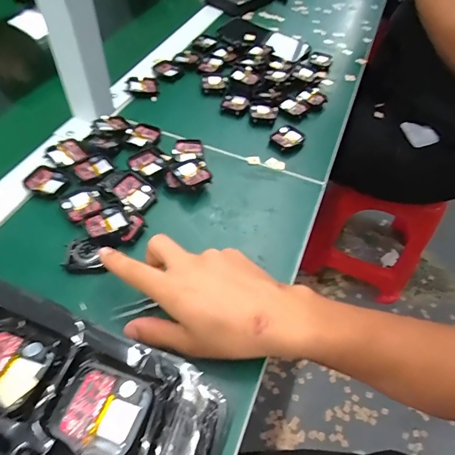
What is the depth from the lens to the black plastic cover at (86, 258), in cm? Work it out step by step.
Edge pixels: (60, 265), (104, 265)
Actual span across the view ≈ 4.1 cm
Apparent span = 104 - 60 = 44 px
Focal length ≈ 360 px
Distance = focal length · actual span / apparent span = 360 · 4.1 / 44 = 33.5 cm
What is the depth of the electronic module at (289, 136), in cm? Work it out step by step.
Edge pixels: (269, 138), (305, 138)
Actual span across the view ≈ 4.7 cm
Apparent span = 305 - 269 = 36 px
Distance = focal length · actual span / apparent span = 360 · 4.7 / 36 = 47.0 cm
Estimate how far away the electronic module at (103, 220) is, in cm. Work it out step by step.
Edge pixels: (86, 230), (125, 214)
Actual span across the view ≈ 4.3 cm
Apparent span = √((125 - 86)² + (230 - 214)²) = 42 px
Distance = focal length · actual span / apparent span = 360 · 4.3 / 42 = 36.9 cm
